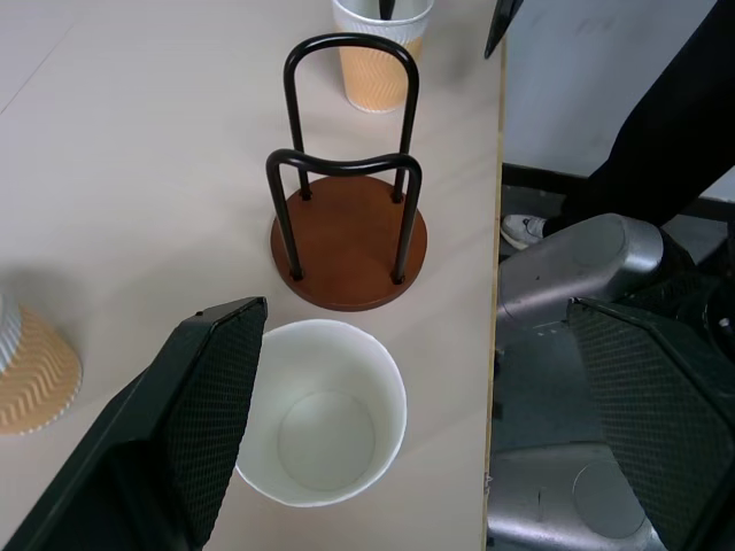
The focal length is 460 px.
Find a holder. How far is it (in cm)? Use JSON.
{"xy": [353, 223], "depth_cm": 31.1}
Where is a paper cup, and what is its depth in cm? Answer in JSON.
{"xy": [325, 429], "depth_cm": 25.4}
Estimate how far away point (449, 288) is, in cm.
30.0
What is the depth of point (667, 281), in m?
0.368
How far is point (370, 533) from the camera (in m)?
0.236
